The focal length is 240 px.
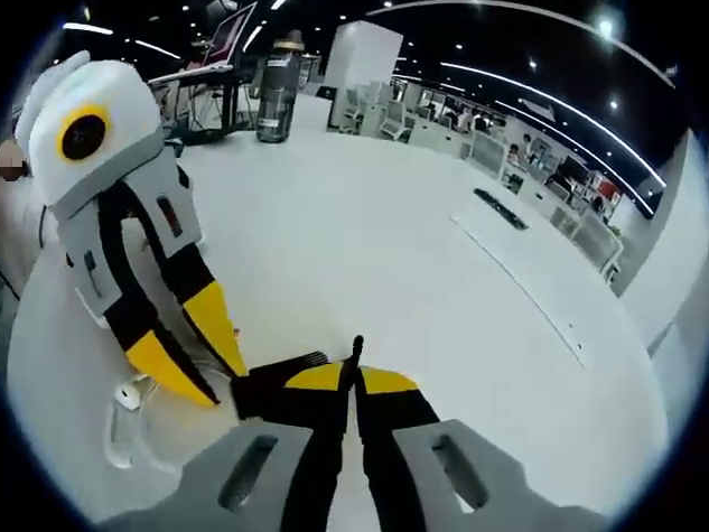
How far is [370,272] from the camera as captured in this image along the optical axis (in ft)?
0.653

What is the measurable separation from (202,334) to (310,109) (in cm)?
217.8

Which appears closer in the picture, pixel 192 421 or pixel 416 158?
pixel 192 421

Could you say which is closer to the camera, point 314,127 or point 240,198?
point 240,198

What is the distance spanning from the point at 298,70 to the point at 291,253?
401 mm

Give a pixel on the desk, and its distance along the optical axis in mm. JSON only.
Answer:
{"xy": [364, 243], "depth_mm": 228}

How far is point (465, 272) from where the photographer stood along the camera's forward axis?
0.776ft

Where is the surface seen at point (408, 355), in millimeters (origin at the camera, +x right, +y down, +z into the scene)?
(36, 60, 148)

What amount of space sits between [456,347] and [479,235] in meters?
0.221

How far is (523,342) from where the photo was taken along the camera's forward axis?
0.180m

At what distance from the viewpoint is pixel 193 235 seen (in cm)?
9.8

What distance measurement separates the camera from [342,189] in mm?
307

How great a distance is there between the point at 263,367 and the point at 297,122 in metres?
2.175

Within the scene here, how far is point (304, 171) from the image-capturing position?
1.064 feet

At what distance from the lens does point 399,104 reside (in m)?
2.708

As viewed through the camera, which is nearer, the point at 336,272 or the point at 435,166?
the point at 336,272

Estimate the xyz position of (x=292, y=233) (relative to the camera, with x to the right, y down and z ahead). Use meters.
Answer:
(-0.057, -0.030, 0.211)

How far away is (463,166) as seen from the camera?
2.427 feet
